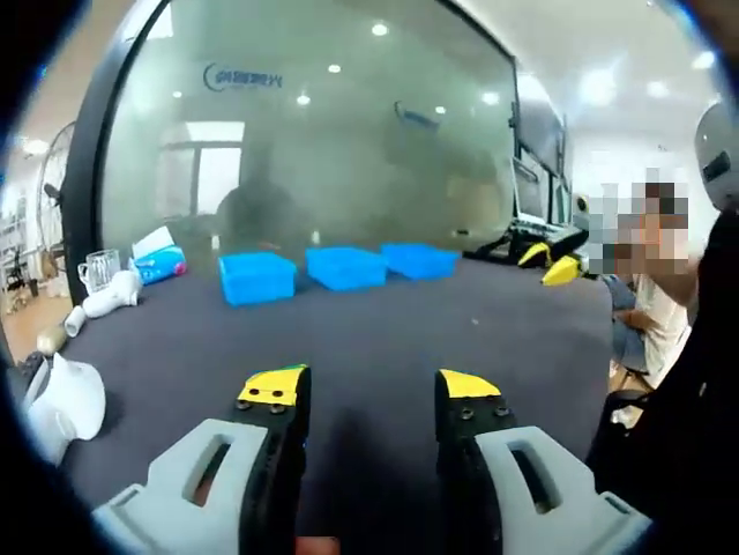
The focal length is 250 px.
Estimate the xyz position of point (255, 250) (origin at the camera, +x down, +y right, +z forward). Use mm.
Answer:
(-49, -325, 597)

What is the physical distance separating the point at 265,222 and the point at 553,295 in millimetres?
723

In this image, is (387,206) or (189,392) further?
(387,206)

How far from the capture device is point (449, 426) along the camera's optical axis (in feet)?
0.217

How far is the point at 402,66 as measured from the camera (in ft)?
2.301

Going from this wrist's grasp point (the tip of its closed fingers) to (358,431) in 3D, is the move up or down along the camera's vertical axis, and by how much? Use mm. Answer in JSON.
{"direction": "down", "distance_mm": 57}

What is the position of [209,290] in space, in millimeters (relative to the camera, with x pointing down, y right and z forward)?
(40, -309, 374)

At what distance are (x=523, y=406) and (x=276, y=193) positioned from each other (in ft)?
2.187

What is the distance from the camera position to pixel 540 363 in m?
0.204

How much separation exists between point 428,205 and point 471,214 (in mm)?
307

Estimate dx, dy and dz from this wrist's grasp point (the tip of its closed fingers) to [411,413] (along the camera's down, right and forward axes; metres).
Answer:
(0.055, 0.027, 0.031)

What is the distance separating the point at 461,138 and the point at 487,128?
28.4cm

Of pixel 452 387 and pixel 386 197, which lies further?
pixel 386 197

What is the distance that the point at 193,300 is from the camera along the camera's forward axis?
32.5 cm

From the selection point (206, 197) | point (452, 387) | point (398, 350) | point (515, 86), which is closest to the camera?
point (452, 387)

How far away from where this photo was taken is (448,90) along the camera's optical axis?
85.2 cm

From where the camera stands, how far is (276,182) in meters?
0.586

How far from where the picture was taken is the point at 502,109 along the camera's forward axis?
112.7 cm

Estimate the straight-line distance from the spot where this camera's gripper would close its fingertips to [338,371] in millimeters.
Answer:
95

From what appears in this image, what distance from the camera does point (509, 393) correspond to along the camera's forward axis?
167 mm

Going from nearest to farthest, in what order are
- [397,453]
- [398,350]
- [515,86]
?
[397,453] → [398,350] → [515,86]

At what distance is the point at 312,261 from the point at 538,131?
0.961m

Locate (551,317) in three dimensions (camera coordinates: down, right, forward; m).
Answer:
(0.079, 0.283, 0.320)

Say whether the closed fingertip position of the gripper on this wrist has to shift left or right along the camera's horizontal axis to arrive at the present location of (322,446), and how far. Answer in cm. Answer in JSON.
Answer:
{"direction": "left", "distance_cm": 3.1}

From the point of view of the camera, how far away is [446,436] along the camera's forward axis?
0.066m

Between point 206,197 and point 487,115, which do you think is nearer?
point 206,197

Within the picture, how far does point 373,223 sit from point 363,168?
0.185 metres
